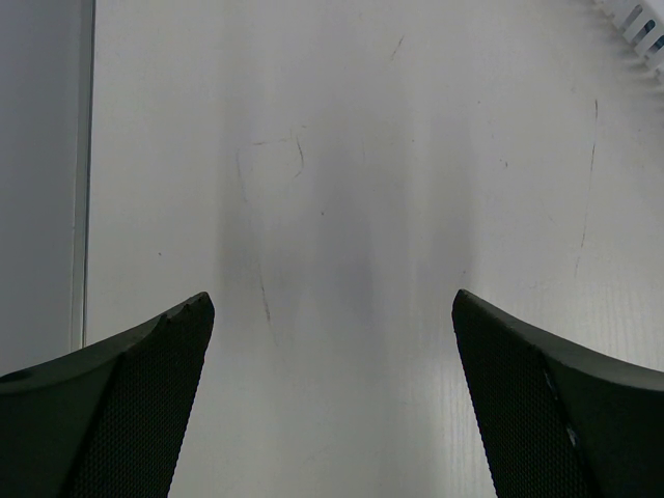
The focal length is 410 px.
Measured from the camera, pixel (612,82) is 21.4 cm away.
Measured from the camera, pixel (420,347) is 22.5 cm away.
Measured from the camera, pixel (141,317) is 25.7 cm away.
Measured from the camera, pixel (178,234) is 25.5 cm away.
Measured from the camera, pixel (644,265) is 20.7 cm away.
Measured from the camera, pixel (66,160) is 29.3 cm away.
